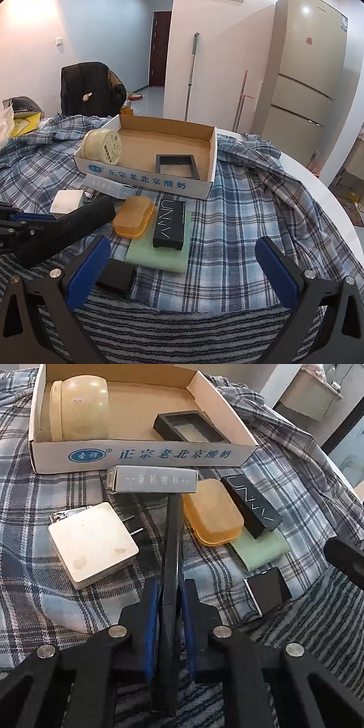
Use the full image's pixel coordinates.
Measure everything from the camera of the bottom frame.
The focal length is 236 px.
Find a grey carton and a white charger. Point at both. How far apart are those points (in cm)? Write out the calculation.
Grey carton: at (153, 480), depth ≈ 16.8 cm
White charger: at (92, 543), depth ≈ 14.6 cm
Gap in the image plane ≈ 5.9 cm
Depth gap = 16.8 - 14.6 = 2.2 cm
Straight-line distance = √(gap in the image plane² + depth gap²) = √(5.9² + 2.2²) = 6.3 cm
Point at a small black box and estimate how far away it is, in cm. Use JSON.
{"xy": [268, 591], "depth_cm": 16.1}
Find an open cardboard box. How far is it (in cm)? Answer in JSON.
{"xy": [138, 457], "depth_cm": 20.7}
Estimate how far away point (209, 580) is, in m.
0.18
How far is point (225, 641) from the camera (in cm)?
7.0
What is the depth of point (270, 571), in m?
0.17
